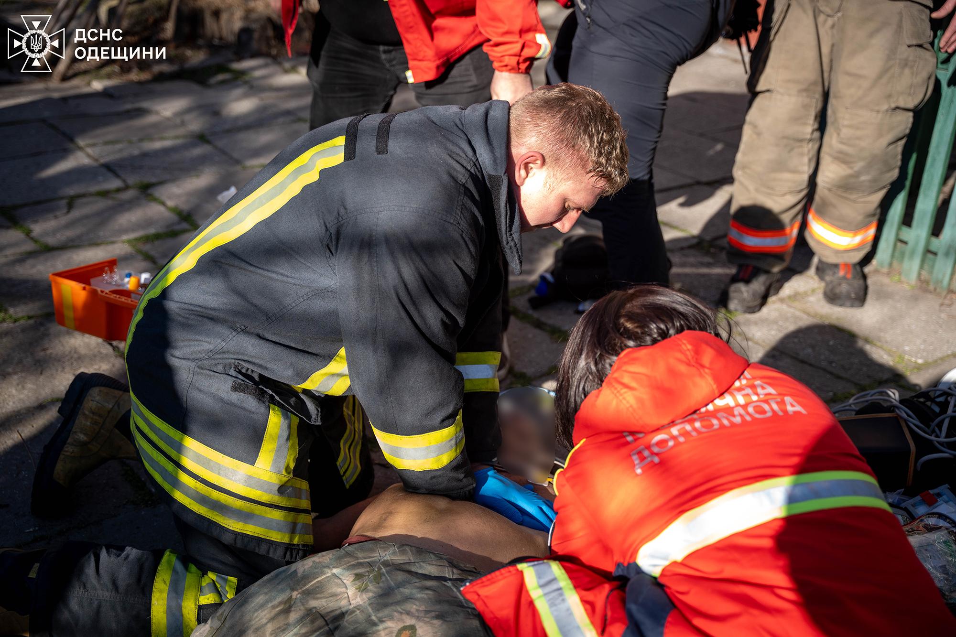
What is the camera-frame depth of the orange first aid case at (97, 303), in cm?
254.7
